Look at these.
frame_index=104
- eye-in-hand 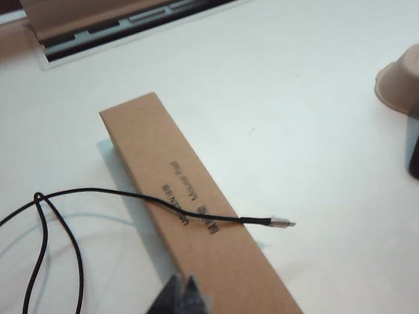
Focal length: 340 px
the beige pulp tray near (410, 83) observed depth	44.9 cm
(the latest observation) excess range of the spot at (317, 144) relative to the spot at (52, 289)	9.8 cm
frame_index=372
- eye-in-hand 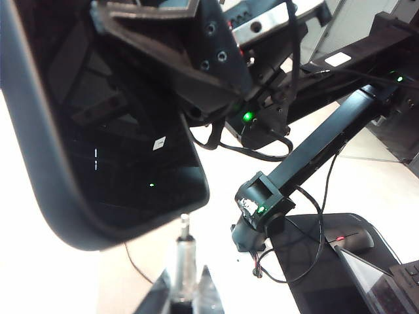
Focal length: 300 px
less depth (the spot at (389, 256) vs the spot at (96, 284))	the spot at (96, 284)
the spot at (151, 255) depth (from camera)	47.9 cm
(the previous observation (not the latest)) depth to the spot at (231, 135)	44.6 cm
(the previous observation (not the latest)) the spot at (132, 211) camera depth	38.5 cm
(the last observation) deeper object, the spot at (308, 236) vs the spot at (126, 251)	the spot at (308, 236)
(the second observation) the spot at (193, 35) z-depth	16.3 cm
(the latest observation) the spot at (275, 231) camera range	48.8 cm
